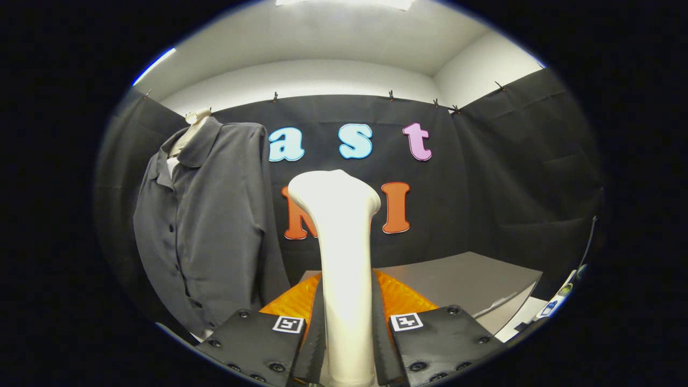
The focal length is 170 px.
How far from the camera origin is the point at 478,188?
1.027 metres

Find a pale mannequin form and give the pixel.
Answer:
(194,120)

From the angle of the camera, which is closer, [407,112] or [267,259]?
[267,259]

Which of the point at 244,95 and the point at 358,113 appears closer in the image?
the point at 358,113

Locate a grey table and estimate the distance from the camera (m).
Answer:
[461, 277], 0.302 m

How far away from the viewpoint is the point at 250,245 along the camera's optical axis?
23.0 cm

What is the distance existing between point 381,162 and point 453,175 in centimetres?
55.9

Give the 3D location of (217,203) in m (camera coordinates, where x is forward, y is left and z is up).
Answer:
(0.240, 0.231, -0.016)

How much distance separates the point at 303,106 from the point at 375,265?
4.075ft

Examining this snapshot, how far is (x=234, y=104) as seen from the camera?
1.401 metres

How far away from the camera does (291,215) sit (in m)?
0.859

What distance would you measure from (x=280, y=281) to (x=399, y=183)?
90.7 cm

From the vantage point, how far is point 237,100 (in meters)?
1.415

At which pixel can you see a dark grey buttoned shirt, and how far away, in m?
(207,226), 0.227 m

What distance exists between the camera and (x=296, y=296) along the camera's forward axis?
91 mm

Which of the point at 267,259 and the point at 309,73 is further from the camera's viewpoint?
the point at 309,73

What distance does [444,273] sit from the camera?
13.57 inches

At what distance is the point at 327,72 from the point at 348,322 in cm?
252.1

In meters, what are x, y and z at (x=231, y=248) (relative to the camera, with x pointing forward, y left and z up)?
(0.221, 0.190, -0.098)

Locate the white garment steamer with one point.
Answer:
(342,242)

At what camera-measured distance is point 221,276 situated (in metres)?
0.206
